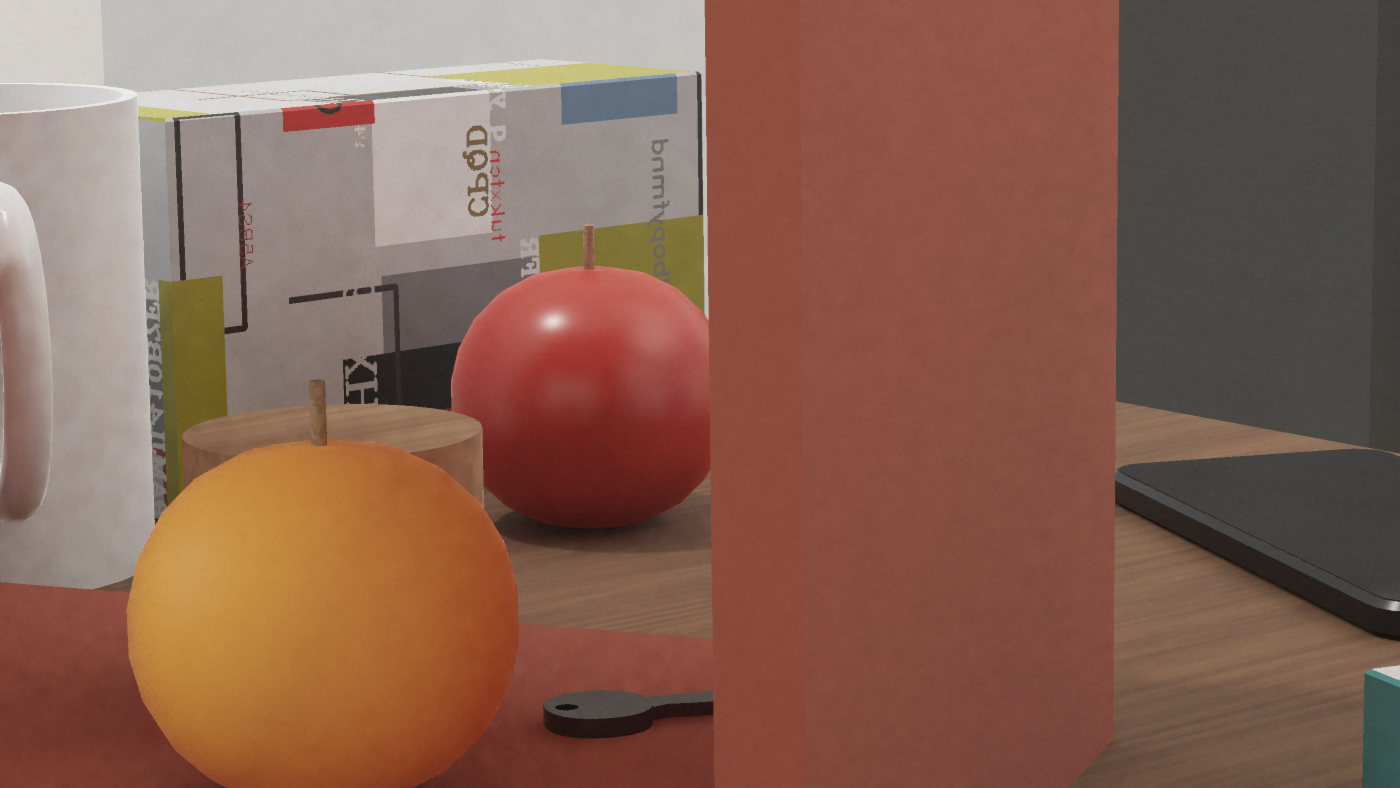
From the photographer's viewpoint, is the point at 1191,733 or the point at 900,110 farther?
the point at 1191,733

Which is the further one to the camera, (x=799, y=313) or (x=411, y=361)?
(x=411, y=361)

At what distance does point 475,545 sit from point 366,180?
1.037ft

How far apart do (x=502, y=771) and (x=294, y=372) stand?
0.925ft

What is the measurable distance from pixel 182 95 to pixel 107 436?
0.436 feet

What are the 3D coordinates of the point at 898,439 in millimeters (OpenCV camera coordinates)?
(28, 6, 492)

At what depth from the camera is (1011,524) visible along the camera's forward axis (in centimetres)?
55.2

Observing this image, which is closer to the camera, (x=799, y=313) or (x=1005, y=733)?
(x=799, y=313)

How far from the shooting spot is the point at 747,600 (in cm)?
45.9

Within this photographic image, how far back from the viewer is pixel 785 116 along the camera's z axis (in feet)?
1.463

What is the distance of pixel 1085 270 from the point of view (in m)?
0.588

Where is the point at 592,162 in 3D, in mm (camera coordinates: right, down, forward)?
(-27, -59, 885)

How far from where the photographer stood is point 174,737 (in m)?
0.534

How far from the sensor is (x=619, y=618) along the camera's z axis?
0.719m

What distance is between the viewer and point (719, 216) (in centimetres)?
45.2

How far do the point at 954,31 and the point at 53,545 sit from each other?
306 millimetres

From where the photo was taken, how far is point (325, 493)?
0.525 m
